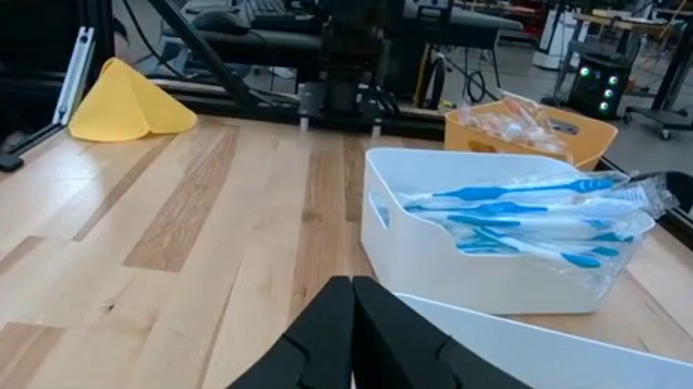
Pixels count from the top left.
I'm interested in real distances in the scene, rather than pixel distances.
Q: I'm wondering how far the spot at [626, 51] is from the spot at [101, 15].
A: about 552.2 cm
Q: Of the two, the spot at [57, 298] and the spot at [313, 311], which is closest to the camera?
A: the spot at [313, 311]
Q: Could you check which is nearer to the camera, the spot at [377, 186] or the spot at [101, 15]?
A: the spot at [377, 186]
